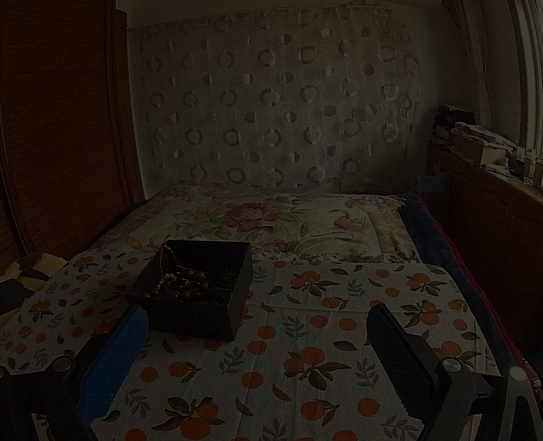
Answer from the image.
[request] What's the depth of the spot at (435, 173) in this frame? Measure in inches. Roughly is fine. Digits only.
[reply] 68
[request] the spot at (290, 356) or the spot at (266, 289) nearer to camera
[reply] spot at (290, 356)
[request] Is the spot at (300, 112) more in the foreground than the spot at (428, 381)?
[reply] no
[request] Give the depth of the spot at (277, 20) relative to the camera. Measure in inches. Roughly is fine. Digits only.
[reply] 66
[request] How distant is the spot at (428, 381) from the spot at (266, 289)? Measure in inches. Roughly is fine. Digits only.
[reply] 12
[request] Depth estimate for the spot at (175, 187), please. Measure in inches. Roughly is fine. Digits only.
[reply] 59
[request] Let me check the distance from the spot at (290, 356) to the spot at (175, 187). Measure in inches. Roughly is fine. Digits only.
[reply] 56
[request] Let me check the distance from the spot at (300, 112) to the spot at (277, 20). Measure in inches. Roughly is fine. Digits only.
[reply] 31
